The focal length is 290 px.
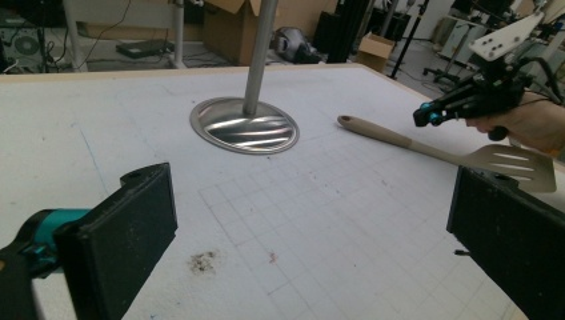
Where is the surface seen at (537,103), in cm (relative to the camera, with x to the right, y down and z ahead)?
(33.6, -7.5, 37.9)

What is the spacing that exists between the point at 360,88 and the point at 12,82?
58.1cm

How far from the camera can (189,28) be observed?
2358mm

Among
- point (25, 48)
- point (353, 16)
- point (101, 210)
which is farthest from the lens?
point (353, 16)

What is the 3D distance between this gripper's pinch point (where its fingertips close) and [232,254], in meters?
0.15

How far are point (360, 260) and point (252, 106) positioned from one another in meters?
0.24

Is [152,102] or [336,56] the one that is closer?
[152,102]

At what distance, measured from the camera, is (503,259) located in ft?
0.25

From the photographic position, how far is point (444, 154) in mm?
456

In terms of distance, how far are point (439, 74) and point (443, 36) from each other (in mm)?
855

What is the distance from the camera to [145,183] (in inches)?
2.90

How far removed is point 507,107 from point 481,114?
0.03m

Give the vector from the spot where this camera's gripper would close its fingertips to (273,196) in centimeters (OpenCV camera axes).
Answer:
(-1.9, 3.0, 18.3)

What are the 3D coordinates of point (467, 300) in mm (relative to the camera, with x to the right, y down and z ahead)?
(159, 121, 247)

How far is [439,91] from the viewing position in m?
3.10

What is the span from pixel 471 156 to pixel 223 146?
0.38 m

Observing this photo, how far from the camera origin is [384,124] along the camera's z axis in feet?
1.66

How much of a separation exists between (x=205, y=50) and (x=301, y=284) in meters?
2.46

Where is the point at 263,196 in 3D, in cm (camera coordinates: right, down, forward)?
(-2.0, 3.7, 29.3)

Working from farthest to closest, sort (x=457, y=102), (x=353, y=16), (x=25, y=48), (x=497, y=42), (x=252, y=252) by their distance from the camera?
(x=353, y=16)
(x=25, y=48)
(x=457, y=102)
(x=497, y=42)
(x=252, y=252)

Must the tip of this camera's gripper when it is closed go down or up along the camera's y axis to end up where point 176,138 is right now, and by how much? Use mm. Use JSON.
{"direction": "up", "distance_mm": 33}

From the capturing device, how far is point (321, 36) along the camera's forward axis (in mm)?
2968

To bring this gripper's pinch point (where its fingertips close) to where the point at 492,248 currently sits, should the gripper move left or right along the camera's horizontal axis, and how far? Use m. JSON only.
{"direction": "right", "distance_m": 0.048}

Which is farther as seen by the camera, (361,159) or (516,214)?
(361,159)

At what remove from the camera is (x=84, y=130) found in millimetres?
315

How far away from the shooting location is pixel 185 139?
13.48 inches
